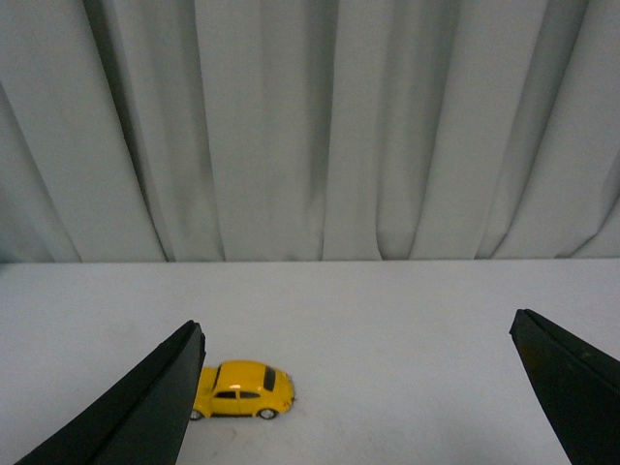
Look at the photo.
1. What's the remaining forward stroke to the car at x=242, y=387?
153 mm
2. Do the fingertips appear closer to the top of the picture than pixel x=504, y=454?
yes
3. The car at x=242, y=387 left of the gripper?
yes
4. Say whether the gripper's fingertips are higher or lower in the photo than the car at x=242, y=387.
higher
